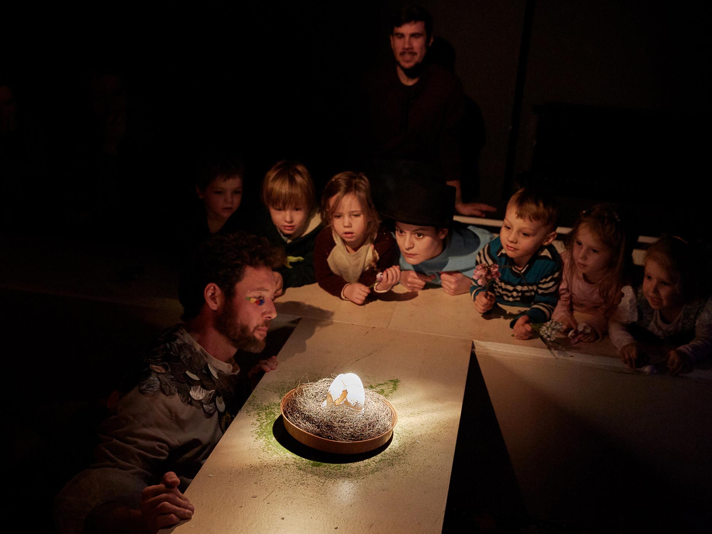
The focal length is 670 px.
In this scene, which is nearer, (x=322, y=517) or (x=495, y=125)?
(x=322, y=517)

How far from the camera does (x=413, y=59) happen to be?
4.01 m

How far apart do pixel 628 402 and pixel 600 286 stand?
0.56m

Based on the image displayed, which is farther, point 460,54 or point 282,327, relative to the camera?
point 460,54

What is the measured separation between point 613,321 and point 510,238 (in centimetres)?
65

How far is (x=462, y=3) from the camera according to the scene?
15.4 ft

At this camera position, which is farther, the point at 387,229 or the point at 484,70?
the point at 484,70

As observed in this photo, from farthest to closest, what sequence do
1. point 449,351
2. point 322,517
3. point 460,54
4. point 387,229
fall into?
1. point 460,54
2. point 387,229
3. point 449,351
4. point 322,517

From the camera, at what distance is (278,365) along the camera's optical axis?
9.26 ft

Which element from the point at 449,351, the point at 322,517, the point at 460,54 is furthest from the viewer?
the point at 460,54

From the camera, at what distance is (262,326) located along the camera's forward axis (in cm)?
264

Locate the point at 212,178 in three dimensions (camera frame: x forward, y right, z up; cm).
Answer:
(340, -73, 45)

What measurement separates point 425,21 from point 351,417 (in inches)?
101

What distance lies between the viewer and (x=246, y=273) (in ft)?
8.59

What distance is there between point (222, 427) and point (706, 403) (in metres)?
2.14

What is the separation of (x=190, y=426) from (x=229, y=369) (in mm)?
293

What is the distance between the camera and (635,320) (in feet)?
10.5

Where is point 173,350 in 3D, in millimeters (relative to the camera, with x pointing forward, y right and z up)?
(2506, -679, -312)

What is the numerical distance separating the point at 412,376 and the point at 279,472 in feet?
2.65

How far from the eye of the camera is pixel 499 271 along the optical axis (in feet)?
11.3

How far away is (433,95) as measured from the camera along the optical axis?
4.20 metres

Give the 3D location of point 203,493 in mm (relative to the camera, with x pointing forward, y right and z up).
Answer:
(2061, -467, -696)

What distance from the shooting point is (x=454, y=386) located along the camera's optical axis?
2724mm
